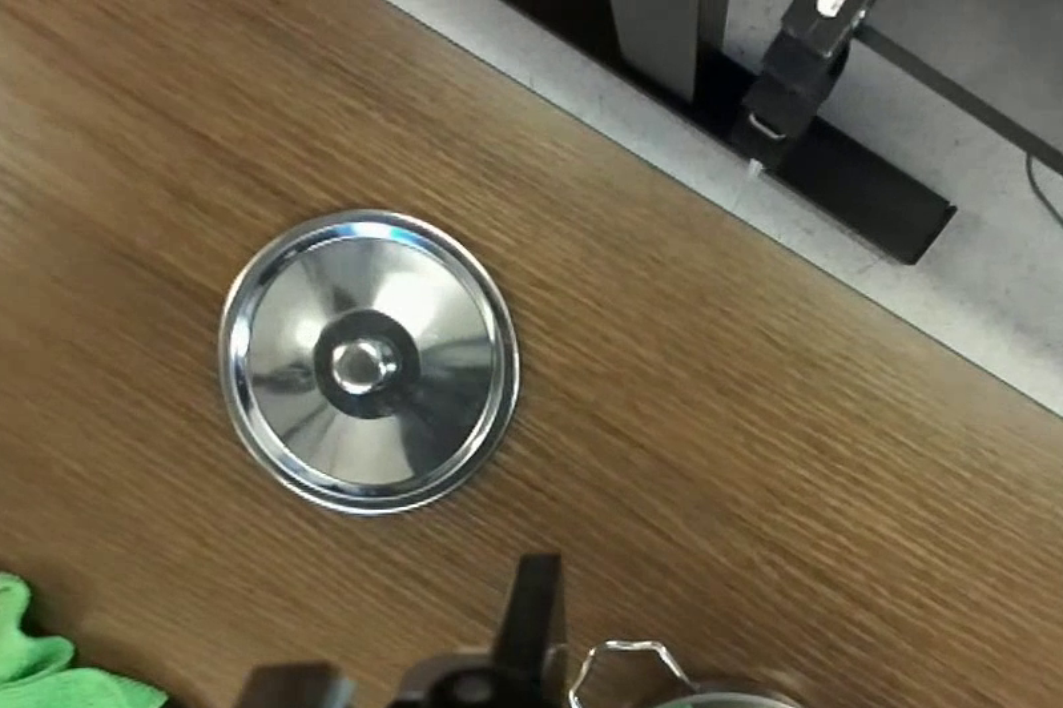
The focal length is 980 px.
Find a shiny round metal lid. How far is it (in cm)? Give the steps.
Pixel: (369, 355)
Edge pixels: (329, 215), (407, 509)
Size in pixels = √((407 - 329)² + (509 - 215)²) = 304 px
Physical size ≈ 9.7 cm
Depth = focal length × physical size / size in pixels = 980 × 9.7 / 304 = 31.3 cm
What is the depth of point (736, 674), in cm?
33.1
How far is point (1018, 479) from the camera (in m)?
0.32
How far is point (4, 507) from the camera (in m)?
0.33
